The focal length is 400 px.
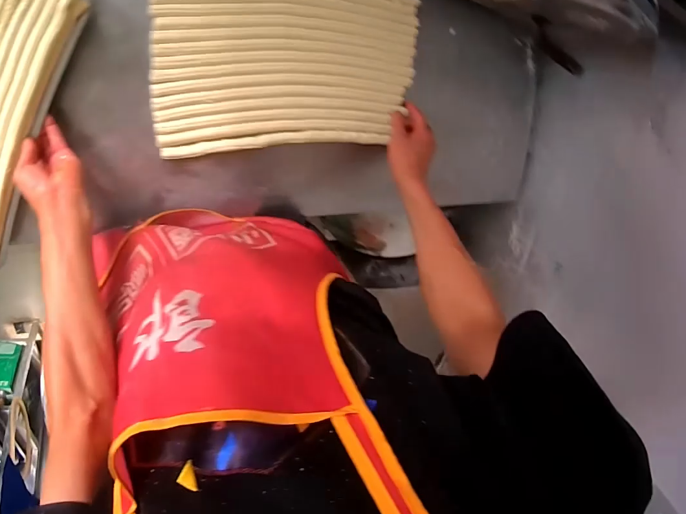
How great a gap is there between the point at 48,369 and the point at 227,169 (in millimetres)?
382

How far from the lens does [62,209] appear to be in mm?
339

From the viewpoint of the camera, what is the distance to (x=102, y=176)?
496mm

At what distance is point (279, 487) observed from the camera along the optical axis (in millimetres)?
182

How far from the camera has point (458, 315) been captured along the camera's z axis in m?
0.462

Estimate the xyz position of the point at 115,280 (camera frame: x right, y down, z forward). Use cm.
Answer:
(-27.4, 3.1, 42.7)

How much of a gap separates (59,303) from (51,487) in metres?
0.189

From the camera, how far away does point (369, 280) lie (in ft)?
3.257

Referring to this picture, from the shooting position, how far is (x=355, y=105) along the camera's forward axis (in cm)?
59.2

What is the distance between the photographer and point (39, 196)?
0.333 meters

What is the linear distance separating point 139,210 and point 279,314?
37.5cm

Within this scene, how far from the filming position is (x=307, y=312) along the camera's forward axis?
308 mm

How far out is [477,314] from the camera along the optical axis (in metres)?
0.453

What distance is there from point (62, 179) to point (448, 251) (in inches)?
18.64

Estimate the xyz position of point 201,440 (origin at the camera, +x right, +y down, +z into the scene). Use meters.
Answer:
(-0.081, 0.115, 0.214)

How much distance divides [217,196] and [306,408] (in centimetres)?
44.4

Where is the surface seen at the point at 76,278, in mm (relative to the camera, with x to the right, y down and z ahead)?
(-269, 25, 338)

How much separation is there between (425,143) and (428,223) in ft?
0.494
